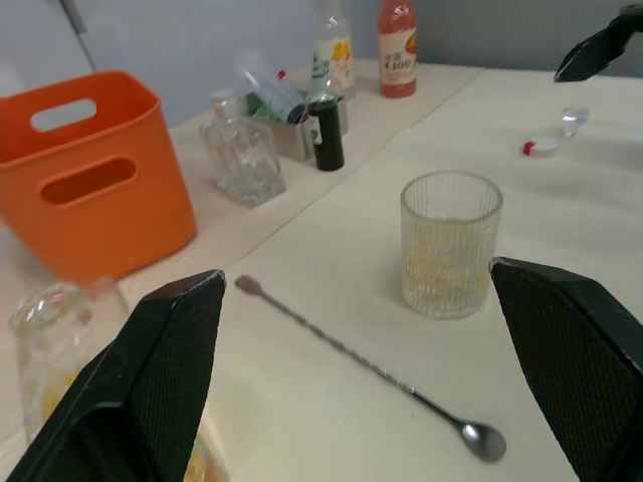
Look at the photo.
Find the depth of the spot at pixel x=421, y=440. A rough figure will do. Answer: ~9 inches
Checking: how far is the spot at pixel x=272, y=184 from my camera right now? A rough figure will do. Answer: ~19 inches
Report the depth value at the spot at pixel x=70, y=209. A rough figure will do. Answer: ~13 inches
Estimate depth: the spot at pixel x=356, y=411. A rough figure will do. Answer: ~10 inches
Is the spot at pixel x=355, y=284 further away from the camera than the spot at pixel x=230, y=179? Return a boolean. Answer: false
Estimate the camera's range to the spot at pixel x=117, y=86. A rough figure will do. Answer: ~19 inches
Next, the distance between the spot at pixel x=421, y=440 and the spot at pixel x=70, y=209. A rough figure will do. Answer: ~13 inches
